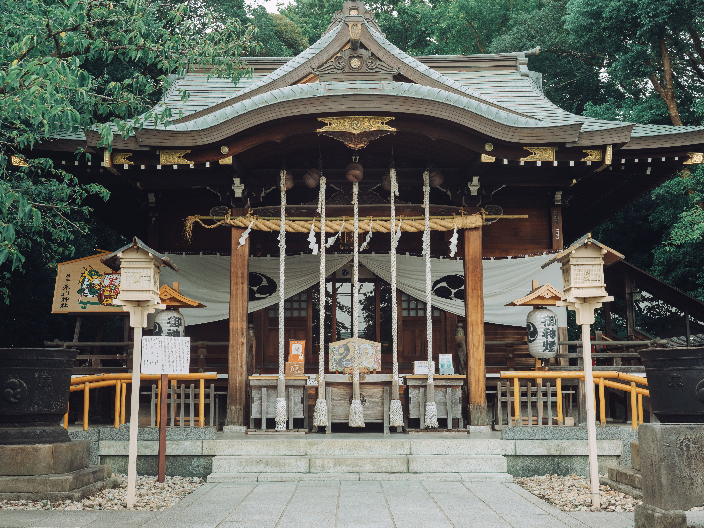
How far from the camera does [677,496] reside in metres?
4.33

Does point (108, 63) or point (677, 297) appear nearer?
point (108, 63)

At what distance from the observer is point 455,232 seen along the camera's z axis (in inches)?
324

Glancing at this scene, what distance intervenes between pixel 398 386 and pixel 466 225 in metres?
2.53

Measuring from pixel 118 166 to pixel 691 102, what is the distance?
15.3 metres

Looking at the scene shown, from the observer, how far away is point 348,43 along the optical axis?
27.8 feet

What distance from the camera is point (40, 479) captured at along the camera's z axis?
214 inches

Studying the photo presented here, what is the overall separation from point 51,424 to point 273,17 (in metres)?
24.6

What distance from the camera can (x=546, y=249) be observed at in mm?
10304

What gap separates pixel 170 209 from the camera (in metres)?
10.4

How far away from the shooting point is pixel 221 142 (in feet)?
25.2

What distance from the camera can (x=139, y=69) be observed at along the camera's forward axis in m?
15.4

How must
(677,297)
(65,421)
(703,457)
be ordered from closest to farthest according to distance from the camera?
(703,457) → (65,421) → (677,297)

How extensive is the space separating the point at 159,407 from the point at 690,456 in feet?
17.1

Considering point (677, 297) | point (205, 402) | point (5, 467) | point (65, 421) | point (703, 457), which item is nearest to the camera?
point (703, 457)

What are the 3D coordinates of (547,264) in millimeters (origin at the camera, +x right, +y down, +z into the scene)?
(2065, 1, 6157)

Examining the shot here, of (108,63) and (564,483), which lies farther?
(108,63)

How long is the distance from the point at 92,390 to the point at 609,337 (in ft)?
34.7

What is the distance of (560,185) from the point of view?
894 cm

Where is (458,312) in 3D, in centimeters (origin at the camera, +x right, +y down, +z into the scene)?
(182, 83, 988)

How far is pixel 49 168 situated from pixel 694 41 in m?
15.6

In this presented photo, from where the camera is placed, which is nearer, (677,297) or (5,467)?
(5,467)

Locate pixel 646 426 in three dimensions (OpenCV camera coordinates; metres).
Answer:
(2.30, 1.27, 4.58)
